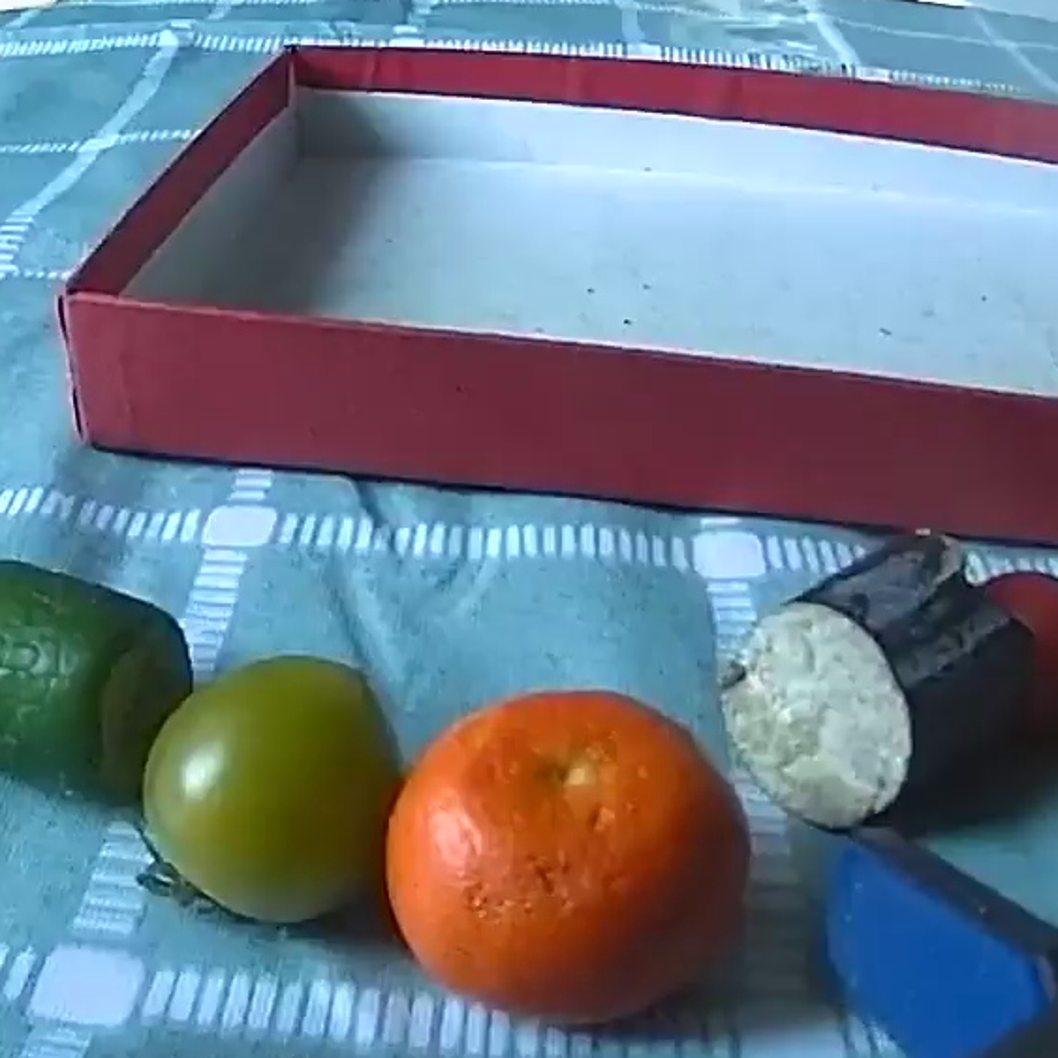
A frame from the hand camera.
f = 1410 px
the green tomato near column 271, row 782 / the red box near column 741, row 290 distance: 0.216 metres
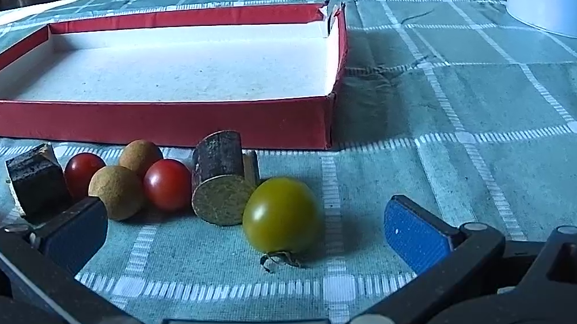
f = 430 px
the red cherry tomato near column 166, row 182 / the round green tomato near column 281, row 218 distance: 0.067 metres
